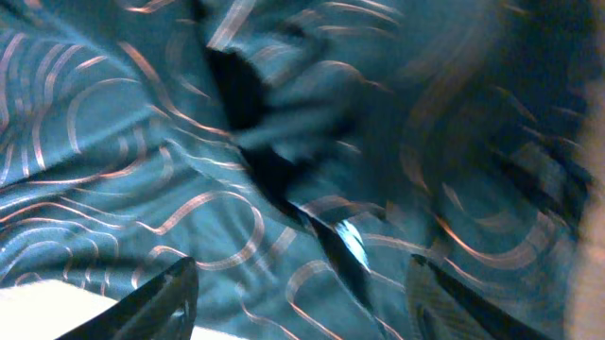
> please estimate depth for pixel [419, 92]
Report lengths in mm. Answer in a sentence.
The distance from the camera to pixel [419, 92] comes out to 143 millimeters.
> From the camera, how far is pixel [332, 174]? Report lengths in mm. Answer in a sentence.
Seen from the camera, pixel [332, 174] lies at a depth of 156 millimeters.
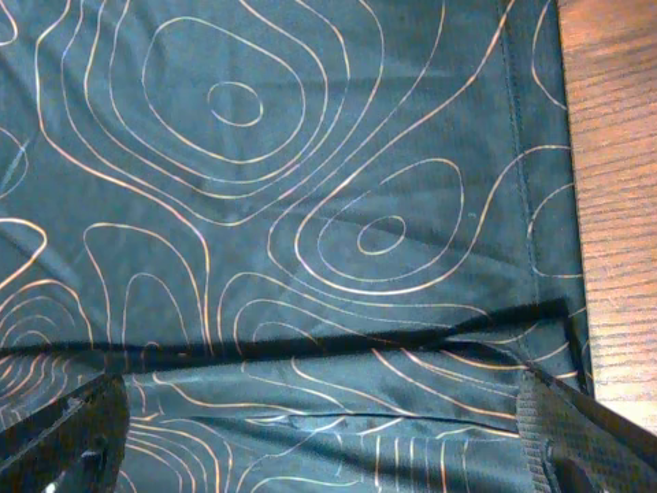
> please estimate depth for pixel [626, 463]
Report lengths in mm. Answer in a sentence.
The distance from the camera to pixel [626, 463] comes out to 63 millimeters.
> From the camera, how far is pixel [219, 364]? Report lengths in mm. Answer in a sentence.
Seen from the camera, pixel [219, 364] lies at a depth of 271 millimeters.
